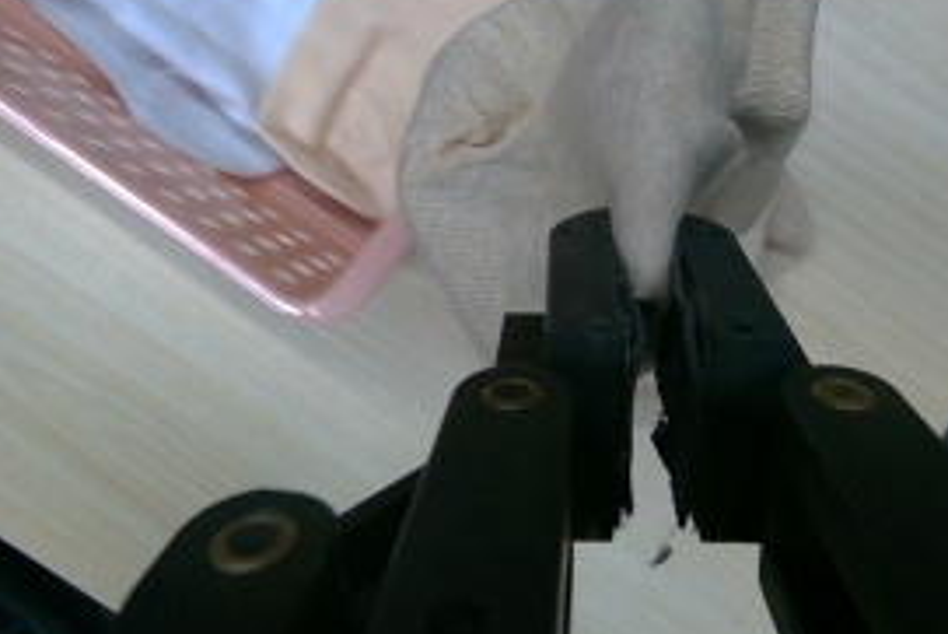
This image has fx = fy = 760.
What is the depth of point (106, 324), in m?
0.321
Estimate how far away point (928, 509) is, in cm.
5.6
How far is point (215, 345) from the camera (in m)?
0.321
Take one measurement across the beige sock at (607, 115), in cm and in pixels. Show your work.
Actual span ≈ 8.6 cm
Endpoints: (401, 182), (811, 50)
Apparent span = √((811 - 401)² + (182 - 50)²) = 431 px
